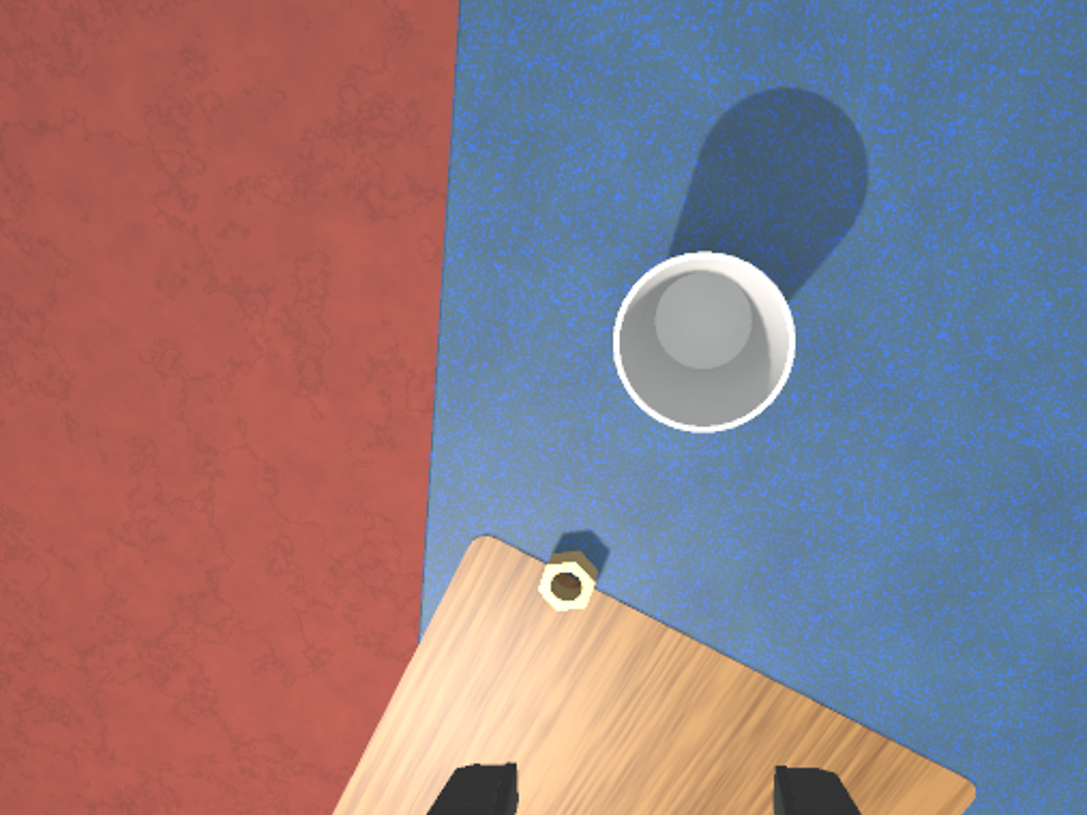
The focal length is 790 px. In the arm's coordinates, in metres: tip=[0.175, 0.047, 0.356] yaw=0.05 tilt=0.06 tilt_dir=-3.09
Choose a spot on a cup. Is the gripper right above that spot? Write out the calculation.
Cup: pixel (704, 342)
Spot straight below the gripper: (689, 326)
Gap right in the image ≈ 0.009 m
Gap up in the image ≈ -0.008 m
Image right, in the arm's axes = (cos(yaw), sin(yaw)) = (cos(0.05), sin(0.05)) = (0.999, 0.050)
Image up, in the arm's axes = (-sin(yaw), cos(yaw)) = (-0.050, 0.999)
Move = gap right · image right + gap up · image up = 0.009 · (0.999, 0.050) + (-0.008) · (-0.050, 0.999) = (0.009, -0.008) m
Target = tip + move = (0.175, 0.047) + (0.009, -0.008) = (0.184, 0.039) m
Length of the move = √(0.009² + (-0.008)²) = 0.012 m
Lined up (within 0.02 m)? 0.012 < 0.02, so yes
